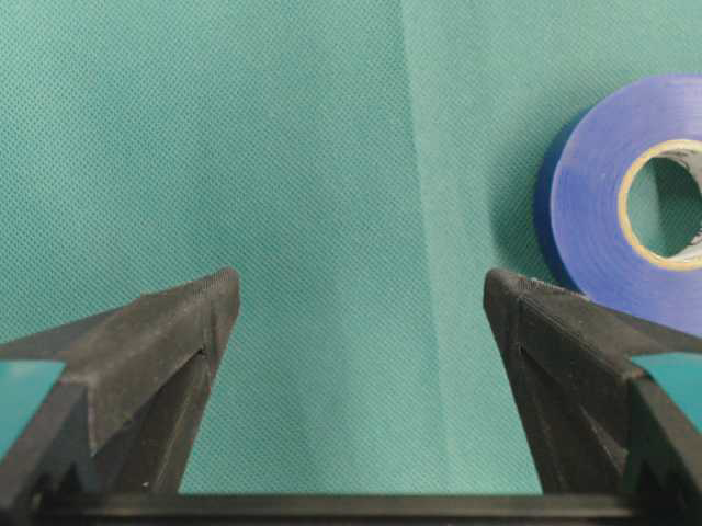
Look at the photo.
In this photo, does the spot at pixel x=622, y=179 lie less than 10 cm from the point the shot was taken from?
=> no
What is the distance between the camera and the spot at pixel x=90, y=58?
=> 20.9 cm
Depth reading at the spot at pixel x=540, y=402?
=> 11.7 cm
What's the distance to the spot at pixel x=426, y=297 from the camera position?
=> 21.2 cm
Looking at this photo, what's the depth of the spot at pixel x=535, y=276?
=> 21.3 cm
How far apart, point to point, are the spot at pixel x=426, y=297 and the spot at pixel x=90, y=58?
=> 12.4 cm
